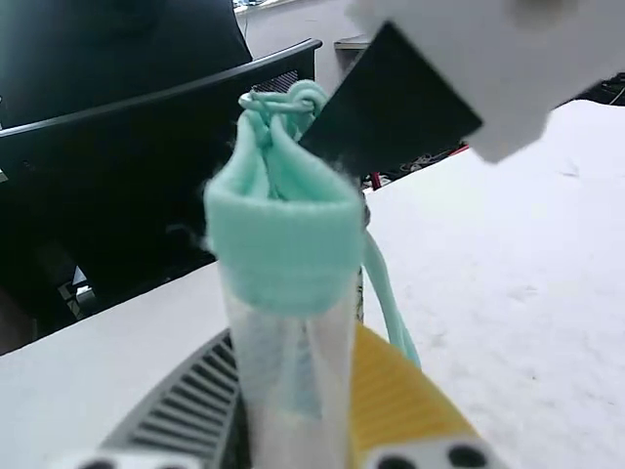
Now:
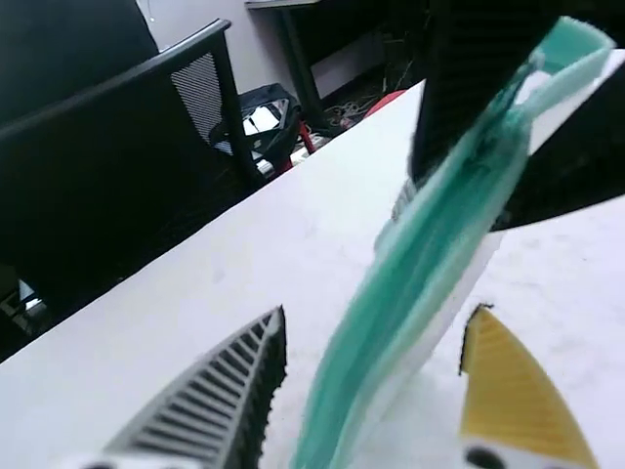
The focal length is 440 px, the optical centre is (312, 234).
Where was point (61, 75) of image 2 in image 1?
[150, 75]
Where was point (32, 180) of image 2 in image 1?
[102, 167]
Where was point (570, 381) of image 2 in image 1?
out of view
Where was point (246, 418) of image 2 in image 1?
on the gripper
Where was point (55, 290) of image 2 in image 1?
[105, 280]
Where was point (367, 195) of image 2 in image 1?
[442, 235]
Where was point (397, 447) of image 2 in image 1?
out of view
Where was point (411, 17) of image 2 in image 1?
hidden
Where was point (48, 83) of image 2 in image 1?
[137, 80]
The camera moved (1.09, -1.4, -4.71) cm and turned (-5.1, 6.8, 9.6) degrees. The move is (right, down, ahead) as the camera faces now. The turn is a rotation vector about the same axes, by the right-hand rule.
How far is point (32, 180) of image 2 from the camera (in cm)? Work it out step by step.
In image 1: (102, 167)
Lens distortion: small
Corrected for the turn = (102, 167) rotated by (5.1, -6.8, -9.6) degrees = (17, 164)
Disparity in y = 164 − 180 = -16 px
Pixels from centre = 164 − 234 = -70 px
Depth = (focal length × move down − pixels from centre × move ahead) / disparity = (440 × (-1.4) − (-70) × (-4.71)) / (-16) = (-616 − 329.7) / (-16) = -945.7 / (-16) = 59.1 cm
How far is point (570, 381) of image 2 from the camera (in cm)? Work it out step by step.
In image 1: out of view, so can't triangulate
Depth by eye ≈ 28.1 cm
